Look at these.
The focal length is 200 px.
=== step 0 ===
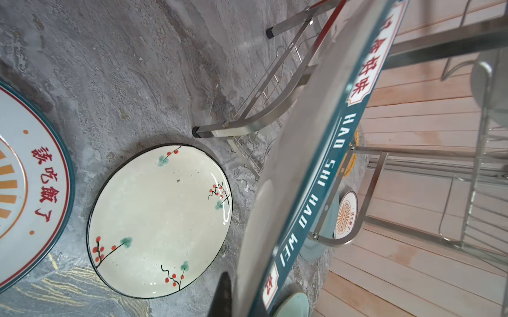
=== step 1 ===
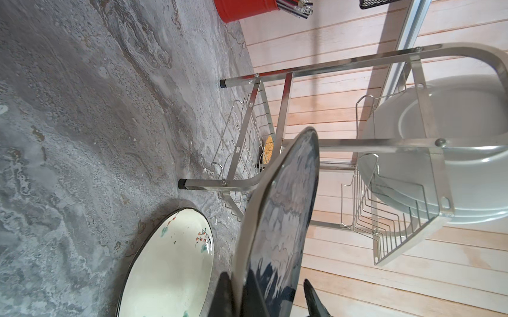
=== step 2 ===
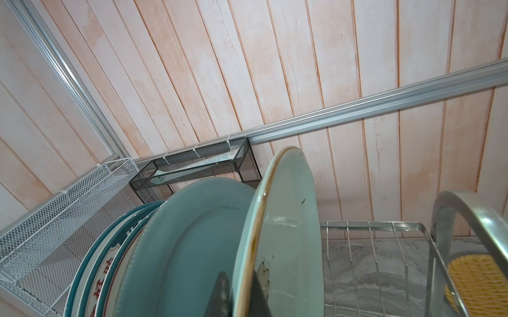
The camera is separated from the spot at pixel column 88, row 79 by 0.561 m.
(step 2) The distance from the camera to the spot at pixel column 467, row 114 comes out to 0.442 m.
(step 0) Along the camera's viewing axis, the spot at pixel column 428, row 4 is 0.456 m out.
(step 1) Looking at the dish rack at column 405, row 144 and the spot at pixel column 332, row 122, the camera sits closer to the dish rack at column 405, row 144.
